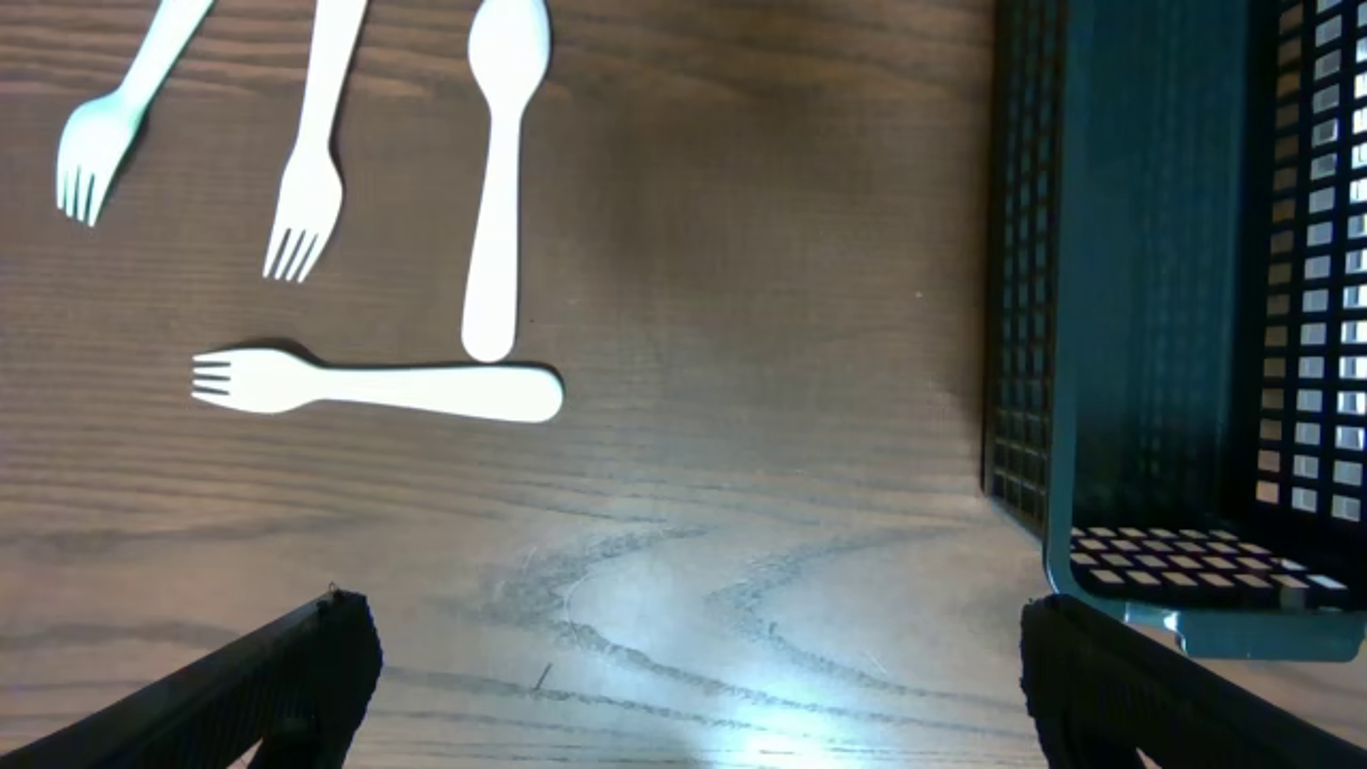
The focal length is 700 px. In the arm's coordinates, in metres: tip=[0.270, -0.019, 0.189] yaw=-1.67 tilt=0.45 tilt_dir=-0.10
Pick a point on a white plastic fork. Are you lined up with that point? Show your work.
White plastic fork: pixel (310, 182)
Spot straight below the gripper: (683, 463)
Offset right in the picture ≈ -0.160 m
Offset up in the picture ≈ 0.117 m
Picture right, in the arm's axes = (cos(yaw), sin(yaw)) = (cos(-1.67), sin(-1.67)) = (-0.099, -0.995)
Picture up, in the arm's axes = (-sin(yaw), cos(yaw)) = (0.995, -0.099)
Move = offset right × picture right + offset up × picture up = -0.160 × (-0.099, -0.995) + 0.117 × (0.995, -0.099) = (0.132, 0.148) m
New position = tip + move = (0.270, -0.019) + (0.132, 0.148) = (0.402, 0.129) m
Distance to move = √(0.132² + 0.148²) = 0.198 m
Lined up (within 0.02 m)? 0.198 ≥ 0.02, so no
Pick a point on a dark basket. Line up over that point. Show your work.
Dark basket: pixel (1175, 438)
Spot straight below the gripper: (683, 463)
Offset right in the picture ≈ 0.208 m
Offset up in the picture ≈ 0.013 m
Picture right, in the arm's axes = (cos(yaw), sin(yaw)) = (cos(-1.67), sin(-1.67)) = (-0.099, -0.995)
Picture up, in the arm's axes = (-sin(yaw), cos(yaw)) = (0.995, -0.099)
Move = offset right × picture right + offset up × picture up = 0.208 × (-0.099, -0.995) + 0.013 × (0.995, -0.099) = (-0.008, -0.208) m
New position = tip + move = (0.270, -0.019) + (-0.008, -0.208) = (0.262, -0.227) m
Distance to move = √((-0.008)² + (-0.208)²) = 0.208 m
Lined up before moving (within 0.02 m)? 0.208 ≥ 0.02, so no
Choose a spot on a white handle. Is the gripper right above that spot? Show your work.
White handle: pixel (515, 394)
Spot straight below the gripper: (683, 463)
Offset right in the picture ≈ -0.072 m
Offset up in the picture ≈ 0.028 m
Picture right, in the arm's axes = (cos(yaw), sin(yaw)) = (cos(-1.67), sin(-1.67)) = (-0.099, -0.995)
Picture up, in the arm's axes = (-sin(yaw), cos(yaw)) = (0.995, -0.099)
Move = offset right × picture right + offset up × picture up = -0.072 × (-0.099, -0.995) + 0.028 × (0.995, -0.099) = (0.035, 0.069) m
New position = tip + move = (0.270, -0.019) + (0.035, 0.069) = (0.305, 0.050) m
Distance to move = √(0.035² + 0.069²) = 0.077 m
Lined up (within 0.02 m)? 0.077 ≥ 0.02, so no
